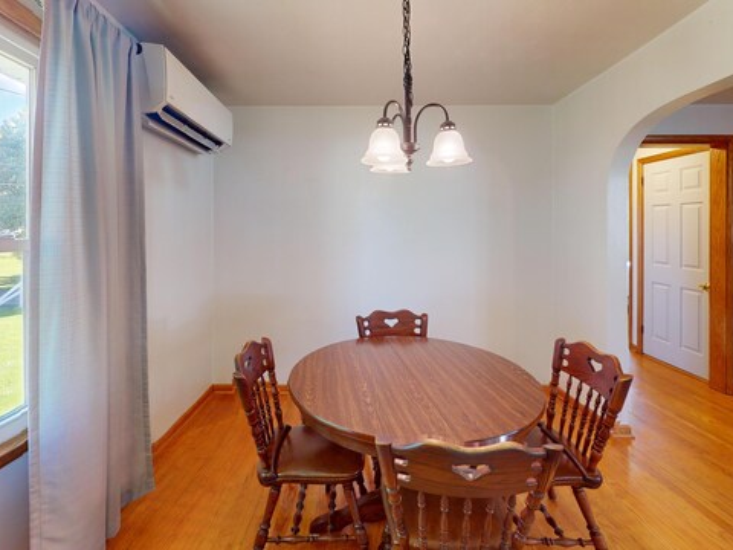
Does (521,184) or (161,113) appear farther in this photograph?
(521,184)

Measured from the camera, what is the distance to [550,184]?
3.32m

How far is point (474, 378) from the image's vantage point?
1599 millimetres

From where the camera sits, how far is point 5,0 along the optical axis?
1.26 meters

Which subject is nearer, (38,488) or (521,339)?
(38,488)

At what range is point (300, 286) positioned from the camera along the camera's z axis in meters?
3.29

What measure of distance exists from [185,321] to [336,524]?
5.69 feet

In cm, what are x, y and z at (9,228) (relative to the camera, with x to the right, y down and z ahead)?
(-134, -18, 143)

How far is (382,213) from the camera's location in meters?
3.28

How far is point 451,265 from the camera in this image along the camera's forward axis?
332 cm

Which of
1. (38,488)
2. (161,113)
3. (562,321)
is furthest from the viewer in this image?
(562,321)

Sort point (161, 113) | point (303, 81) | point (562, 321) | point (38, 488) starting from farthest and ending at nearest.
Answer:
point (562, 321)
point (303, 81)
point (161, 113)
point (38, 488)

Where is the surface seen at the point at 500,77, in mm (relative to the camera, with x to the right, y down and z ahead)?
(906, -1349, 2701)

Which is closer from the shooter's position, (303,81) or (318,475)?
(318,475)

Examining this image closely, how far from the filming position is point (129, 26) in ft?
6.51

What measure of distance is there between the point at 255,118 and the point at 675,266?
4.17 metres

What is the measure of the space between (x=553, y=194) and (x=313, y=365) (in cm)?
262

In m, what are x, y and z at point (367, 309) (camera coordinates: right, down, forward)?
(0.00, 0.29, 3.31)

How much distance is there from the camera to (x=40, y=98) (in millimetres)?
1324

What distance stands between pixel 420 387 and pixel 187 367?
197 cm

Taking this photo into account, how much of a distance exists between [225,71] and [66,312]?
1.86 meters

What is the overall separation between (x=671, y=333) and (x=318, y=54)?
414 centimetres

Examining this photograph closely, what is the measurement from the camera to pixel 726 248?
10.7ft
